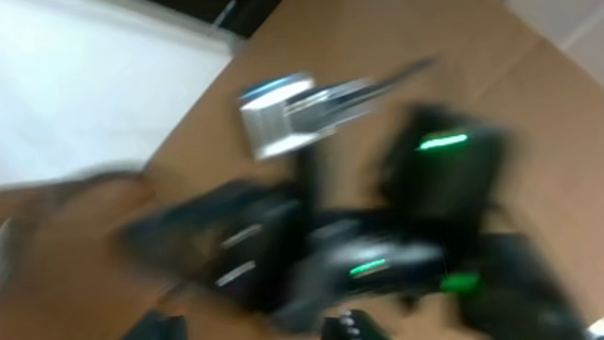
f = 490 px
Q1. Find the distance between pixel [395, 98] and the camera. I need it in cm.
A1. 93.5 centimetres.

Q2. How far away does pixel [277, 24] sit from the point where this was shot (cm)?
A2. 100.2 centimetres.

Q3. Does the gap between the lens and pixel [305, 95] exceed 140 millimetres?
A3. Yep.

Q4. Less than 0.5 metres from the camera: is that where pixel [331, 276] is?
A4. Yep.

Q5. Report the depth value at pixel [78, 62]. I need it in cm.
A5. 68.9 centimetres.

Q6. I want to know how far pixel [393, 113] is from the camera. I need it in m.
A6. 0.939 metres.

